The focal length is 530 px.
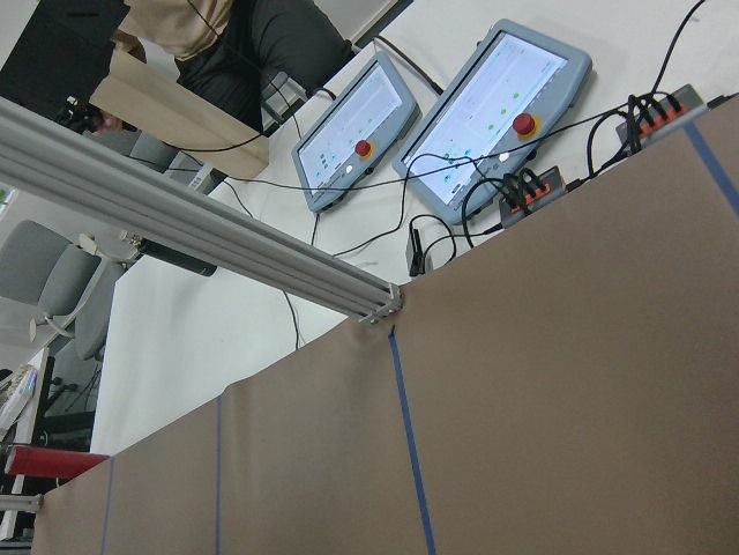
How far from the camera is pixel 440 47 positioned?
0.988 metres

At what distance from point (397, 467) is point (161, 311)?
104.2 cm

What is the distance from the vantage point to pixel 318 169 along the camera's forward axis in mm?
1091

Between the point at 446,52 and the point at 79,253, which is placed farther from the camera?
the point at 79,253

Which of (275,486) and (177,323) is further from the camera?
(177,323)

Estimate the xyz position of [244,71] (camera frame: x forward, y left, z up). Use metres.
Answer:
(1.522, 0.361, 0.583)

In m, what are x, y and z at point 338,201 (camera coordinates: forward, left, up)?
(1.056, 0.063, 0.146)

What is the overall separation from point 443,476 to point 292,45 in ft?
3.711

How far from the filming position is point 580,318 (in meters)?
0.532

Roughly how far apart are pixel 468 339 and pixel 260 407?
391mm

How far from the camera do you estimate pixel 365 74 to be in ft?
3.545

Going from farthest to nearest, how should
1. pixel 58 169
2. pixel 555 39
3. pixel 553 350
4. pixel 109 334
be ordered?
pixel 109 334, pixel 555 39, pixel 553 350, pixel 58 169

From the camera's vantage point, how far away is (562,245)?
57.0 cm

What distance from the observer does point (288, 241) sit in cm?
57.5

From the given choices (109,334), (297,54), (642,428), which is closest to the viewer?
(642,428)

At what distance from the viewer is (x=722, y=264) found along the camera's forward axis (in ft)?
1.507

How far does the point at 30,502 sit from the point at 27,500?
0.037ft

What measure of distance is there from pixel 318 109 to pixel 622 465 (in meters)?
0.986

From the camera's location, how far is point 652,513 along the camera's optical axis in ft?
1.428

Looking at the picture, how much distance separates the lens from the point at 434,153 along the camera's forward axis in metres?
0.864

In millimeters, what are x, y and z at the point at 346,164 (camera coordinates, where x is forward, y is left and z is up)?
(1024, 46, 213)

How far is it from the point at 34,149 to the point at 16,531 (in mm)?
1907

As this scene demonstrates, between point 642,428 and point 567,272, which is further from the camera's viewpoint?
point 567,272
